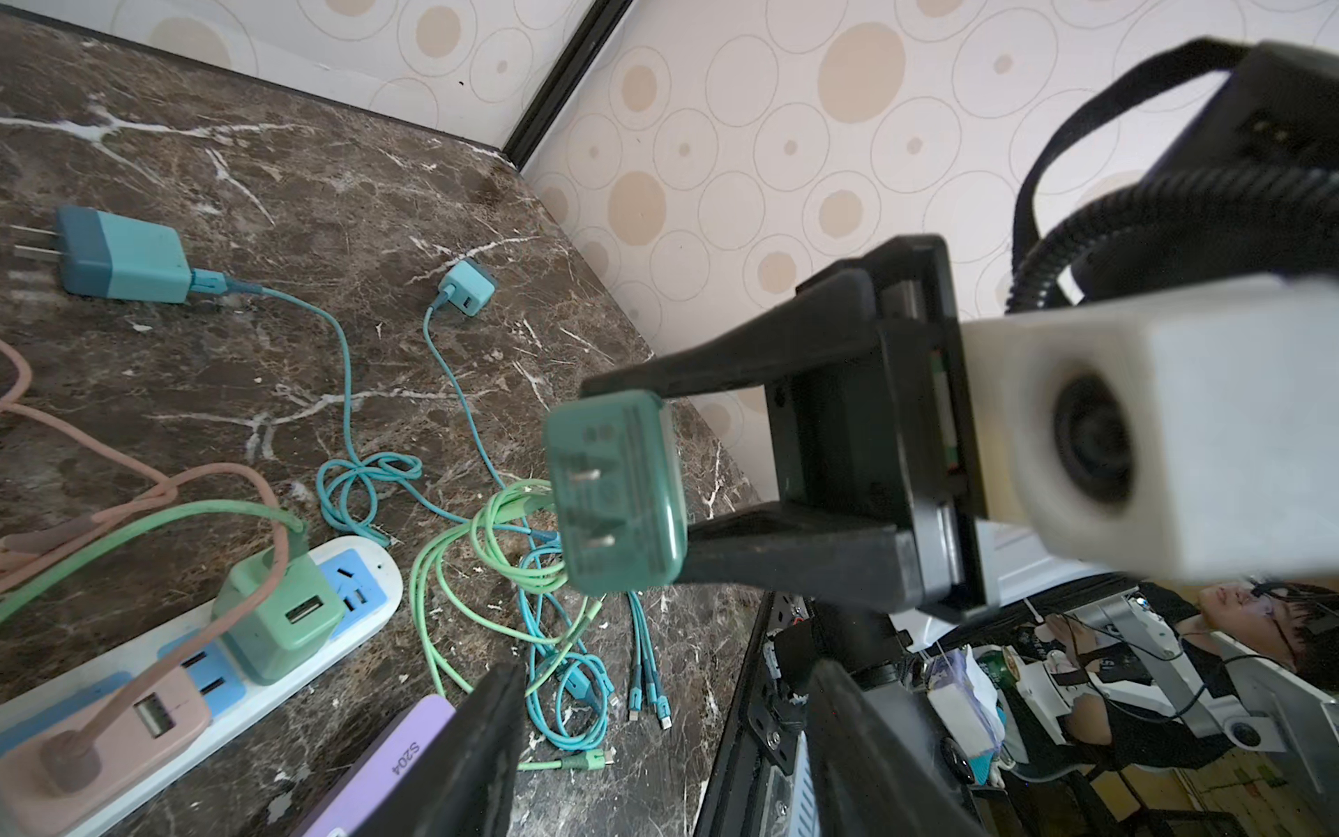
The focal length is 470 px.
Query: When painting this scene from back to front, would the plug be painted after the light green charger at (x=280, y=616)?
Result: Yes.
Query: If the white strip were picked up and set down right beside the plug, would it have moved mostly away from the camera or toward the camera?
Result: Toward the camera.
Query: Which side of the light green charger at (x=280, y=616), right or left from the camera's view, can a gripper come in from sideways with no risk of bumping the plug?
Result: Left.
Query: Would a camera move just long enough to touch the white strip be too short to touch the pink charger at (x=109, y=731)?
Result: No.
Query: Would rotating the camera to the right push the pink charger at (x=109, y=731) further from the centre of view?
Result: Yes.
